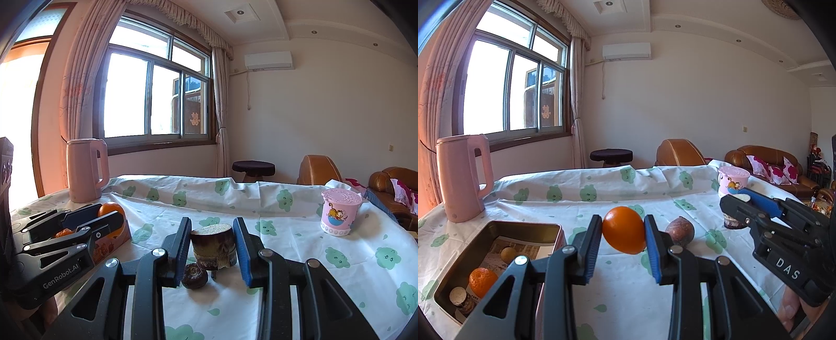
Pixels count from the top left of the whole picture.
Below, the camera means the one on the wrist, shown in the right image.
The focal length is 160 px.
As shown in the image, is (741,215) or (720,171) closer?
(741,215)

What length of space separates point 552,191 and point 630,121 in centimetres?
223.9

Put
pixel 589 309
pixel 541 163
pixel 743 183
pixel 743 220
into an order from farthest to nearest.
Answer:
pixel 541 163
pixel 743 183
pixel 589 309
pixel 743 220

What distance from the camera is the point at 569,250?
0.248 ft

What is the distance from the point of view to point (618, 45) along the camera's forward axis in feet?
6.276

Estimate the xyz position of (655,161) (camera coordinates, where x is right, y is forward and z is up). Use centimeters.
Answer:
(51.9, 250.9, 28.4)

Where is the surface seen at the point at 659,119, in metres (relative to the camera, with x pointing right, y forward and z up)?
(0.572, 2.323, 0.932)

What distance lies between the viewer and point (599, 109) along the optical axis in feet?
7.892

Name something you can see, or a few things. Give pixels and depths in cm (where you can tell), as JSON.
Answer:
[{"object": "smooth orange fruit", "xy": [624, 230], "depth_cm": 11.0}, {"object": "pink kettle", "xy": [462, 178]}, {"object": "small tan round fruit", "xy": [508, 255], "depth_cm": 17.1}, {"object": "brown passion fruit", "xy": [679, 231], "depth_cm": 22.1}, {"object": "orange tangerine", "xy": [482, 282]}, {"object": "open metal tin", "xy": [454, 277]}]

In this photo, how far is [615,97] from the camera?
231.9cm

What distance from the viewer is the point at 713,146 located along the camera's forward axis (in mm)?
2303

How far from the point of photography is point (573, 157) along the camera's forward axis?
2.353 metres

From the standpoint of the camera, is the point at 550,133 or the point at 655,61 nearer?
the point at 550,133

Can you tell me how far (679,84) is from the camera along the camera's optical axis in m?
2.093

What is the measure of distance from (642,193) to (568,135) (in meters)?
2.082

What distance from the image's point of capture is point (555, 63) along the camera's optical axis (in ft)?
5.283

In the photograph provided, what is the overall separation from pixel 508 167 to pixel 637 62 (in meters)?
2.359

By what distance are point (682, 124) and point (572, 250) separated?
2.577 m
